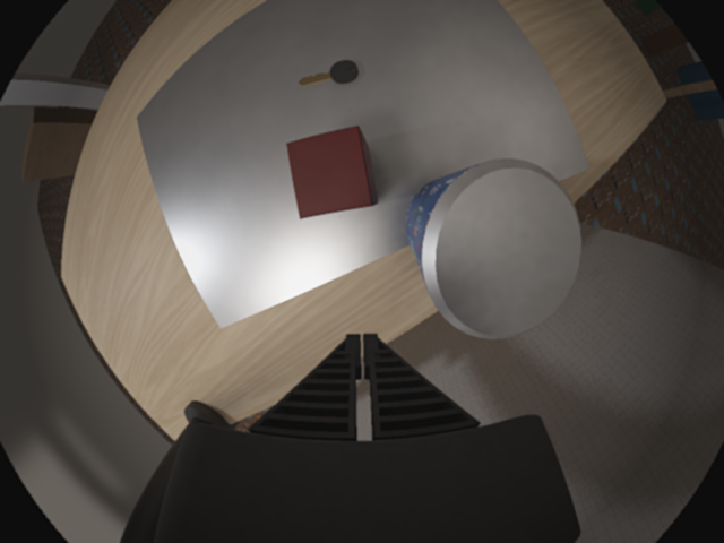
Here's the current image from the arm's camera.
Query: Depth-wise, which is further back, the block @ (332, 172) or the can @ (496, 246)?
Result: the block
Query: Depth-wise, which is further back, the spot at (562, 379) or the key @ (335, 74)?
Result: the spot at (562, 379)
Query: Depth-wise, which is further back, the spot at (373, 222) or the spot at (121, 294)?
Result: the spot at (121, 294)
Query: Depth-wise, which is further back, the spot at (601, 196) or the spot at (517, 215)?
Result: the spot at (601, 196)
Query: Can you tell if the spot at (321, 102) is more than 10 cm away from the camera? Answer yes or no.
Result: yes
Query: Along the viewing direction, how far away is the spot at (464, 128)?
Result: 16.0 cm
